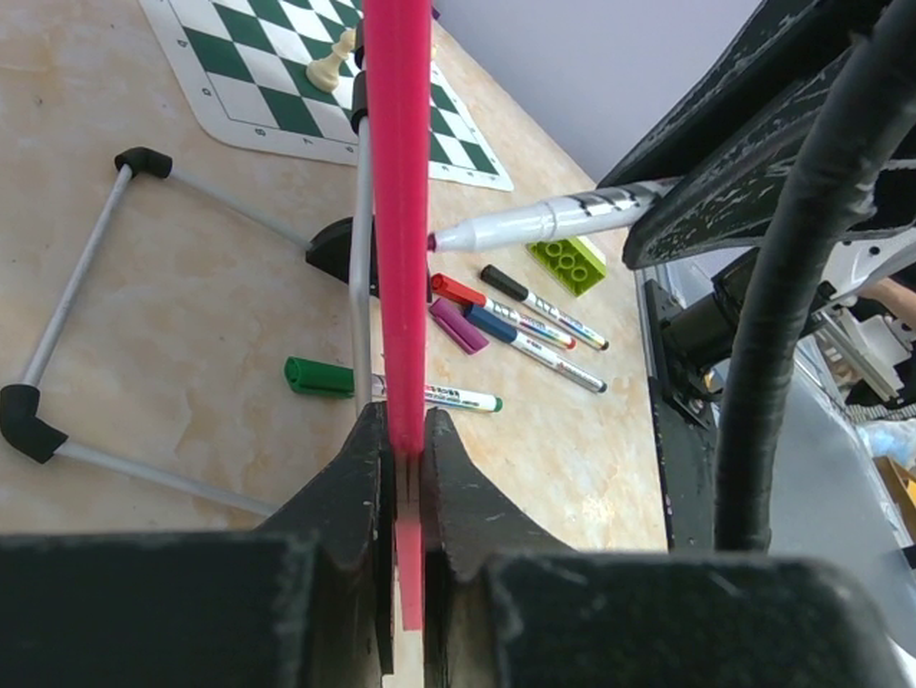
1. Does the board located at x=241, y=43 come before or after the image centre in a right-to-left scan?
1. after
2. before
1
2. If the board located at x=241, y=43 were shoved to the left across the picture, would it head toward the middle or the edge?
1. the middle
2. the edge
2
